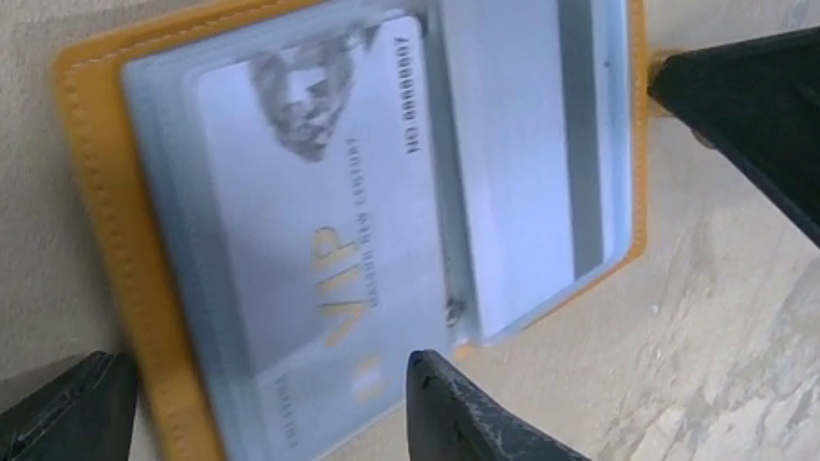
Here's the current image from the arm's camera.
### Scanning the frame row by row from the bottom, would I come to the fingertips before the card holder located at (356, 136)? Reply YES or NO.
YES

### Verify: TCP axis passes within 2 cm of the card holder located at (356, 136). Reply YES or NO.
NO

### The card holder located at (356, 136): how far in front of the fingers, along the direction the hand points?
roughly 3.8 cm

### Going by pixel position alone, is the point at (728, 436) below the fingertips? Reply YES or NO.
YES

